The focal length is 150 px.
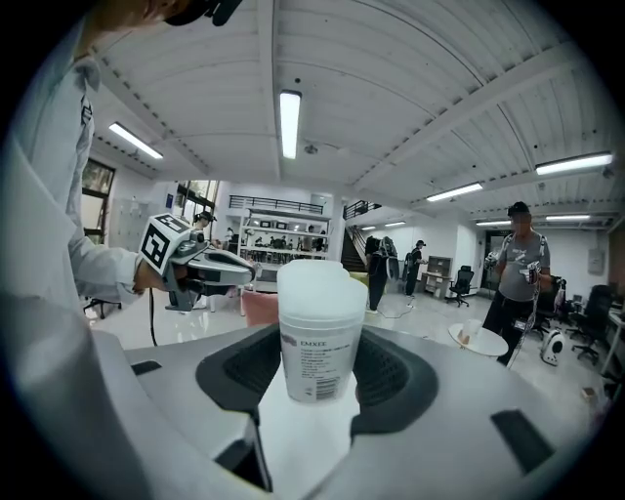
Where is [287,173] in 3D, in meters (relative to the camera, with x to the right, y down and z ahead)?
(-0.738, -2.082, 3.623)

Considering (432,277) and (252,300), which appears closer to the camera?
(252,300)

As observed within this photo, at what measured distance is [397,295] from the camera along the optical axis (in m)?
4.083

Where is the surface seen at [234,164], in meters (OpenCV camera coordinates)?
(-2.028, -2.206, 3.160)

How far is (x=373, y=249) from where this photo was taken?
9.361ft

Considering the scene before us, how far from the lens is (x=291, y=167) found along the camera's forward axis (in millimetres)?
3279

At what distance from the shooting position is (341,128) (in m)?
1.866

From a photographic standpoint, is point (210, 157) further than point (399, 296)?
No

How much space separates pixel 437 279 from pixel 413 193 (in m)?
2.792

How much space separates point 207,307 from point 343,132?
12.367ft

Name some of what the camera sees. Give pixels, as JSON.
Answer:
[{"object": "cotton swab container", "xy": [319, 333]}]

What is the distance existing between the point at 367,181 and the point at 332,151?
111.3 cm

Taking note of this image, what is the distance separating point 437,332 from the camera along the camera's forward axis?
6.506 ft

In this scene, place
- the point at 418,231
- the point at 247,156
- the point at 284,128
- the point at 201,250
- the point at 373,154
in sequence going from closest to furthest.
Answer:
the point at 201,250 < the point at 284,128 < the point at 373,154 < the point at 247,156 < the point at 418,231

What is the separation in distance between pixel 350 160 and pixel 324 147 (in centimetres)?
62.5

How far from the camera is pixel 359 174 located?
3.237m

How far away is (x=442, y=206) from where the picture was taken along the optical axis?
379.8cm

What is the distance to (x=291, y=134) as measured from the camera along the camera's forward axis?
1660 mm
